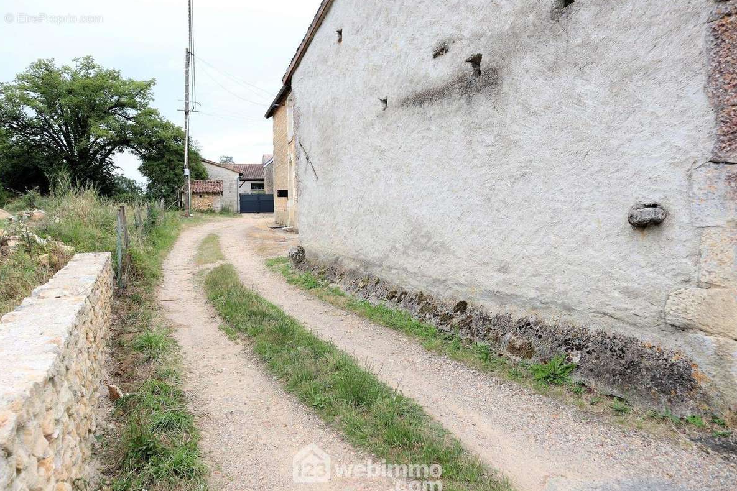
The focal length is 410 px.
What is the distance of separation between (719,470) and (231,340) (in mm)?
5100

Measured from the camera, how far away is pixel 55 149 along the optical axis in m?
26.3

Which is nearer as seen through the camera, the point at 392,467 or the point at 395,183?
the point at 392,467

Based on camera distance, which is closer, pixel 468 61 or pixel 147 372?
pixel 147 372

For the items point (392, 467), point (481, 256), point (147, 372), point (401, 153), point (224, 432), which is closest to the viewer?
point (392, 467)

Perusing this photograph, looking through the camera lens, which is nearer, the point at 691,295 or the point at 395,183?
the point at 691,295

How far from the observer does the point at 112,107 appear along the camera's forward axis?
26850 mm

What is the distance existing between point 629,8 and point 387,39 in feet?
13.6

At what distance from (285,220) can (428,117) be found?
46.4 feet

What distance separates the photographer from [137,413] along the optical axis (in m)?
3.37

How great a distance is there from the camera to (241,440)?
3.32 meters

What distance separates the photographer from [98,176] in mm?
27332

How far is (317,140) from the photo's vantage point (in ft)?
31.1

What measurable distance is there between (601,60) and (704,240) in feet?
6.38

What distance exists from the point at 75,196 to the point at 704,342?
11947 mm

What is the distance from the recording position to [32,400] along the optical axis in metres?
1.91

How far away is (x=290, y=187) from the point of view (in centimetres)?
1784

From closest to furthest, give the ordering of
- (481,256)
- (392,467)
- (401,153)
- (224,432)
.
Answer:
(392,467) → (224,432) → (481,256) → (401,153)

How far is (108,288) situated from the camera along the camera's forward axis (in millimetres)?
6108

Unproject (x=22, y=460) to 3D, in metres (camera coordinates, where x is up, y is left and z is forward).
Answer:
(-0.92, 1.47, 1.72)

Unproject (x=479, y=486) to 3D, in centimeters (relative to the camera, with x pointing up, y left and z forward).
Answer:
(-159, -73, 269)

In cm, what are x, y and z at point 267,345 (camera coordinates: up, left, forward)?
(-125, 127, 507)

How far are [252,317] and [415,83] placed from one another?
14.4 ft
